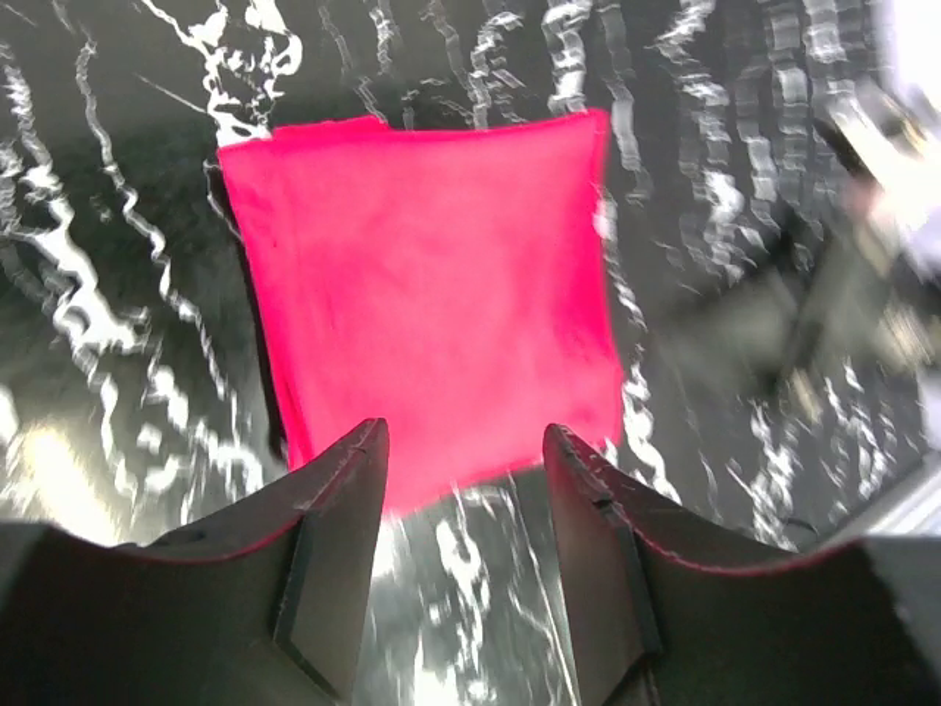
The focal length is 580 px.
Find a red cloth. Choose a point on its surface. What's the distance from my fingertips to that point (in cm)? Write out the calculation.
Where the fingertips would meet: at (465, 433), depth ≈ 14.9 cm
Red cloth: at (427, 264), depth ≈ 32.1 cm
Ahead = object depth − fingertip depth = 32.1 − 14.9 = 17.2 cm
Right of the fingertips ≈ -2.4 cm
Down from the fingertips ≈ -7.2 cm
Distance = √(ahead² + right² + down²) = √(17.2² + (-2.4)² + (-7.2)²) = 18.8 cm
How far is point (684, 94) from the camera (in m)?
0.44
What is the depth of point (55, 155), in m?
0.26
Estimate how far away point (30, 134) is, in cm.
25.9
